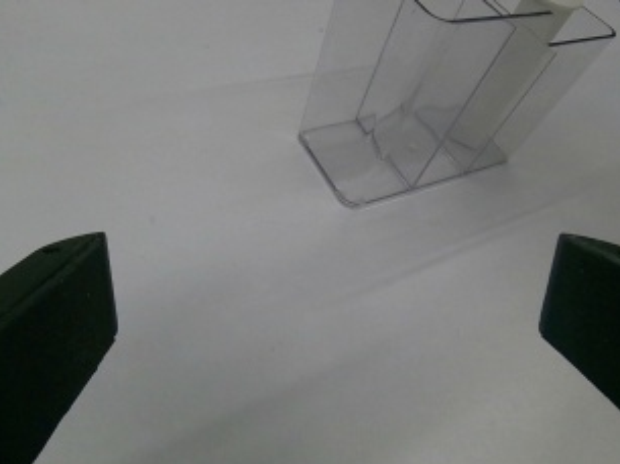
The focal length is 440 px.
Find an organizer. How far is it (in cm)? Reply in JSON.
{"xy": [438, 104], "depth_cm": 18.0}
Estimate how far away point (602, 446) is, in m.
0.181
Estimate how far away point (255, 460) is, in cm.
15.0
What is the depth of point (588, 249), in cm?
8.2
